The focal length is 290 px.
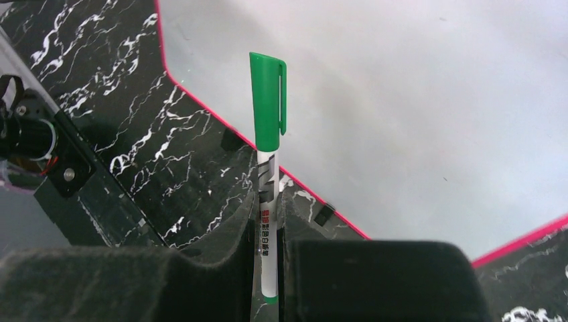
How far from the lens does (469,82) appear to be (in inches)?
6.77

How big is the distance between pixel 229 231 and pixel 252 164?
295 millimetres

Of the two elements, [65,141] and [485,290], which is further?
[65,141]

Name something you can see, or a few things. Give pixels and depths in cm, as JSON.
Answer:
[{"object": "cap", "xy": [266, 94], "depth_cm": 11.9}, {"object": "capped green marker", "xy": [266, 134], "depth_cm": 12.6}]

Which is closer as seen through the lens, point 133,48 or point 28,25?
point 133,48

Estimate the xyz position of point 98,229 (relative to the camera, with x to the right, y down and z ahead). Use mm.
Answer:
(-276, 96, 427)

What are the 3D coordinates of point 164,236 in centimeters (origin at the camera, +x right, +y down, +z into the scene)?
(-16.7, 10.0, 40.3)

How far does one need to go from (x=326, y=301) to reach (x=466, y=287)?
0.016m

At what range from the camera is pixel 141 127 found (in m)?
0.426

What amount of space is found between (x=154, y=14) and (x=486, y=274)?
1.833 ft

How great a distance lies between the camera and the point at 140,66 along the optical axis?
17.19 inches

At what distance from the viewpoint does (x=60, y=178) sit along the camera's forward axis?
450 mm

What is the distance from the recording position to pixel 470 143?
0.190 meters

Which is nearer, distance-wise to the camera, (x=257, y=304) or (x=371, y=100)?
(x=257, y=304)

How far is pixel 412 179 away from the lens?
0.764 feet

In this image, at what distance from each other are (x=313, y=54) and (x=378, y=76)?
5.6 centimetres

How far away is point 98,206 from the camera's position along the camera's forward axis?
434 millimetres

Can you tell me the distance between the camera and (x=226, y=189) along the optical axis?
38.8 centimetres
